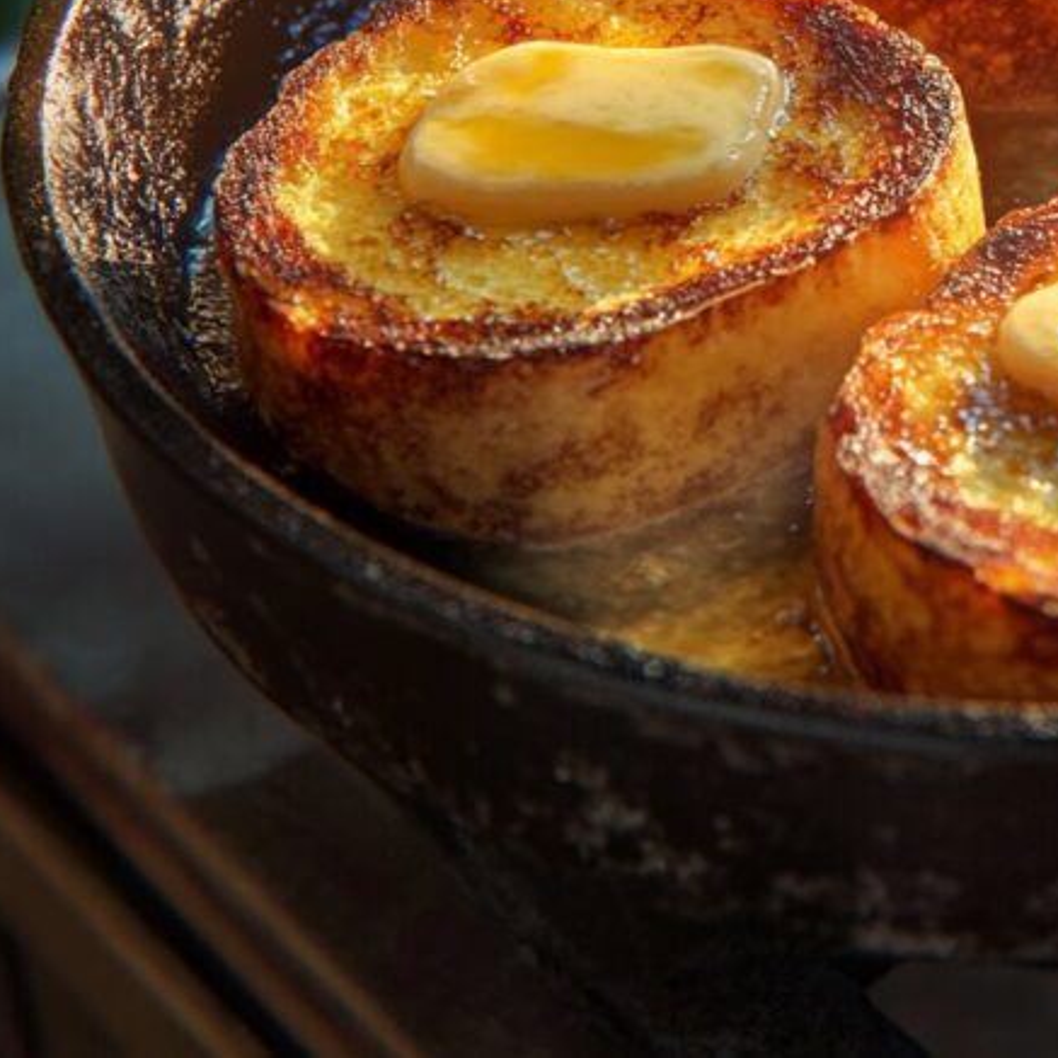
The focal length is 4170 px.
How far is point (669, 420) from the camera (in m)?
0.52
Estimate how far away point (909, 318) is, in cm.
52.1
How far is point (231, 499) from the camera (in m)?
0.47
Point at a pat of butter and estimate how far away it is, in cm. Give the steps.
Pixel: (591, 131)
Edges: (398, 161), (778, 107)
Size in the image = √((778 − 398)² + (161 − 107)²) = 384 px
Actual size ≈ 5.0 cm
Depth = focal length × actual size / size in the image = 4170 × 5.0 / 384 = 54.3 cm
